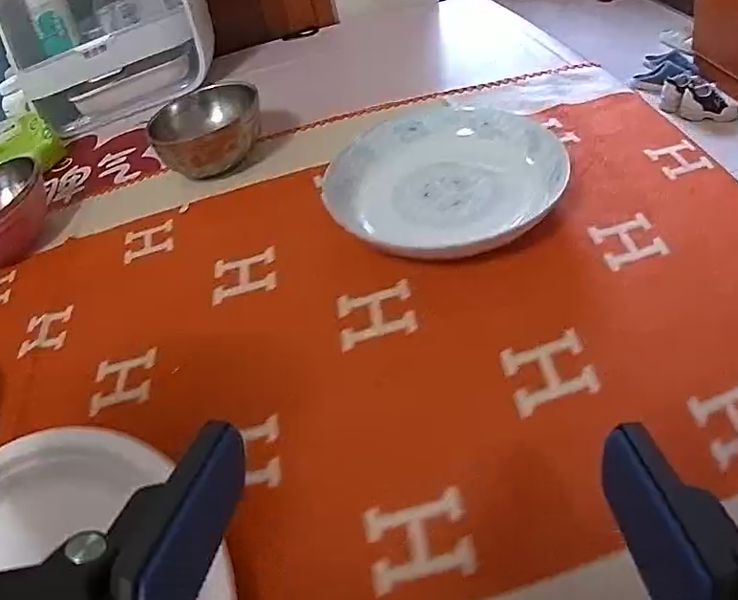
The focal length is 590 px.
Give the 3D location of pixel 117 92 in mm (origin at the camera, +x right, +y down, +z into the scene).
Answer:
(-324, -257, 660)

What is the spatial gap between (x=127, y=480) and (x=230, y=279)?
171 mm

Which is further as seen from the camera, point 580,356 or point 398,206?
point 398,206

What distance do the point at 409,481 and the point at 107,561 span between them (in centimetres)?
21.5

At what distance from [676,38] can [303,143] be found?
7.875 feet

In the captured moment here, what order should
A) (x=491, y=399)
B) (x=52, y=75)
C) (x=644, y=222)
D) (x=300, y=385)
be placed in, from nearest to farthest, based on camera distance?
1. (x=491, y=399)
2. (x=300, y=385)
3. (x=644, y=222)
4. (x=52, y=75)

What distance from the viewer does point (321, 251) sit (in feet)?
1.356

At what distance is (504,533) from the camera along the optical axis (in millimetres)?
248

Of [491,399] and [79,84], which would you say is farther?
[79,84]

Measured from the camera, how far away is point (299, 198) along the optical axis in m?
0.467

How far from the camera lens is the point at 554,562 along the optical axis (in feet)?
0.762

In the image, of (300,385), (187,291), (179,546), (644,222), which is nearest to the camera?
(179,546)

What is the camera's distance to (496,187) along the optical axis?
41.6cm

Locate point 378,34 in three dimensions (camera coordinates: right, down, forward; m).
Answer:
(0.008, -0.346, 0.712)

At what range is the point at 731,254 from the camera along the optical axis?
1.091 ft

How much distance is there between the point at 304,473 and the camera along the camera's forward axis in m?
0.292

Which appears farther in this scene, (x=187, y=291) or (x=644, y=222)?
(x=187, y=291)

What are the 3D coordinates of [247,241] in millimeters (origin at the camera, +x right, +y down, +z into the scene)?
(-93, -44, 440)

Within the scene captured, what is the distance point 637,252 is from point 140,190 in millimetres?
444

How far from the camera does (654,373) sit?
288 millimetres

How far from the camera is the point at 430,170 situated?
447 millimetres

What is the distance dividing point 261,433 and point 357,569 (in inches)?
3.86

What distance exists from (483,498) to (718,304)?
7.36 inches
